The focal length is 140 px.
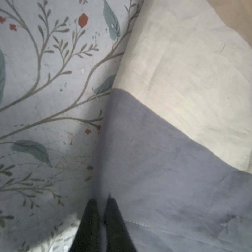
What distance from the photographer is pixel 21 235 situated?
3.12 inches

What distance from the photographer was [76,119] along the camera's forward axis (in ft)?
0.321

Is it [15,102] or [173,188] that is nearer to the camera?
[15,102]

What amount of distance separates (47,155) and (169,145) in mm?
94

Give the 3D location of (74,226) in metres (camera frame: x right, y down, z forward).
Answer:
(-0.038, 0.070, 0.099)

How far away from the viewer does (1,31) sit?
2.82 inches

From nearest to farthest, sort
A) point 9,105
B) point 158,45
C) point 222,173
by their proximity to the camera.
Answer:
1. point 9,105
2. point 158,45
3. point 222,173

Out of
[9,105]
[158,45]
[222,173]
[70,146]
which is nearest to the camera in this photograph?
[9,105]

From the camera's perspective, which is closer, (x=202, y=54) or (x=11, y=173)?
(x=11, y=173)

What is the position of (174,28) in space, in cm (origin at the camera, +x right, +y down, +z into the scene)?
(3.9, -7.7, 12.8)

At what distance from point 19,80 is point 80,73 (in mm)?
40

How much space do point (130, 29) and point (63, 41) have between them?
0.057 metres

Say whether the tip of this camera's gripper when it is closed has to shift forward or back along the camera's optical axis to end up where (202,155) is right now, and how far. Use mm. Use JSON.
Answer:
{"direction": "forward", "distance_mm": 52}

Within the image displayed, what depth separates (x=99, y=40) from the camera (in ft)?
0.349

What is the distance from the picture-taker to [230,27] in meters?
0.165

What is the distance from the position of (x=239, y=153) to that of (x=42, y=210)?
0.206m

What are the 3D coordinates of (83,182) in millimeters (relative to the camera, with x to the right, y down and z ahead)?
(-32, 40, 102)

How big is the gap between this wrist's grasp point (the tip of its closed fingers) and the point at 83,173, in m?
0.023

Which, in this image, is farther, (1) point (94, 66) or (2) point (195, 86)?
(2) point (195, 86)

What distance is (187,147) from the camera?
135 mm

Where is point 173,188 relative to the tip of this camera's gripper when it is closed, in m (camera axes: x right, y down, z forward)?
(0.057, -0.001, 0.034)

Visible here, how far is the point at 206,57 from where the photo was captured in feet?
0.475

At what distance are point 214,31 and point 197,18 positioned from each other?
0.92 inches

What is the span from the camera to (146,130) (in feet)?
0.387

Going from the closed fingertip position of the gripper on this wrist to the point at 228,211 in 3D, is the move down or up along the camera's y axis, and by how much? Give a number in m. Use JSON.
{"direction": "down", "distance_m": 0.038}

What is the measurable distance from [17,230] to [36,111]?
72 mm

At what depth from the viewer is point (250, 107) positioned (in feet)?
0.623
